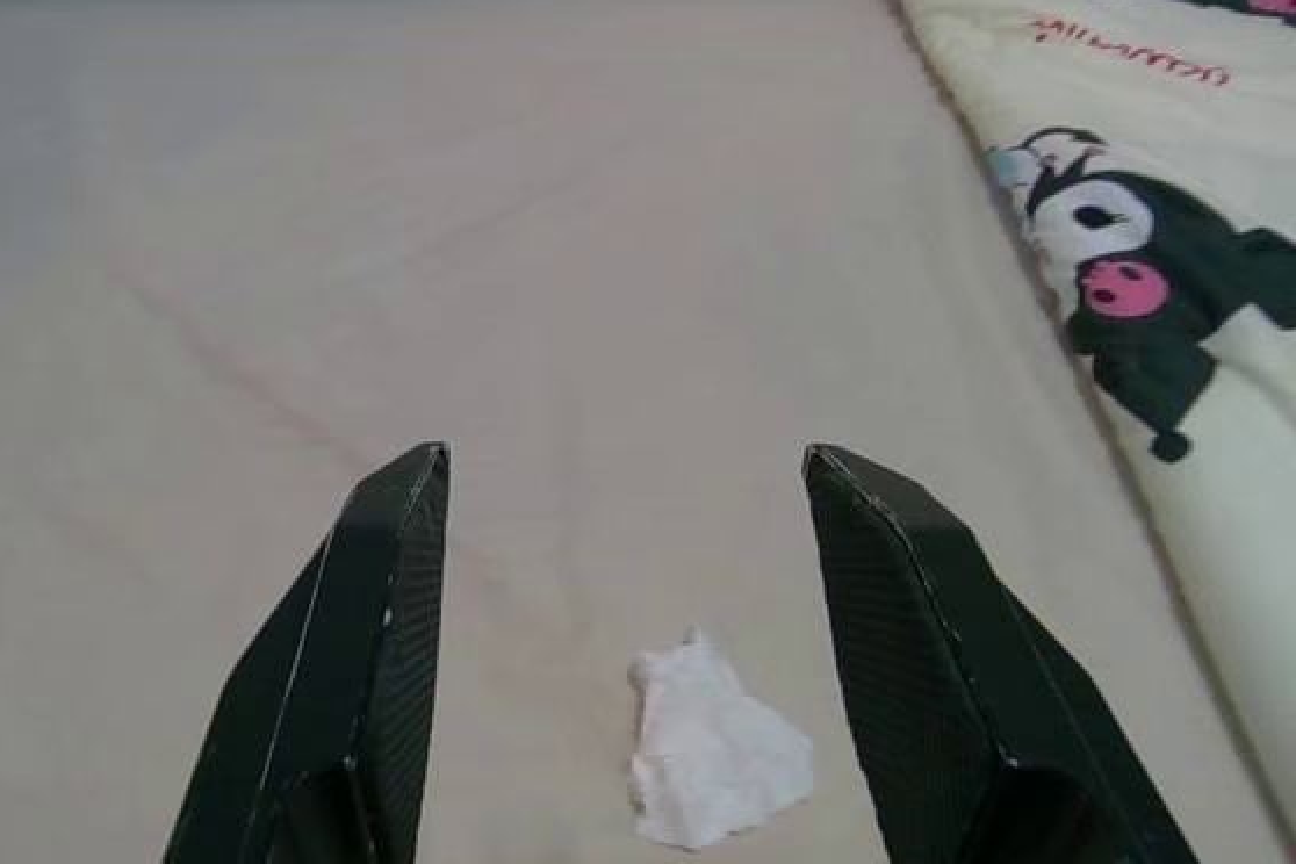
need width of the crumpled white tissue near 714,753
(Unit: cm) roughly 7.3 centimeters
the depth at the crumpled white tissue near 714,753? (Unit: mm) Around 384 millimeters.
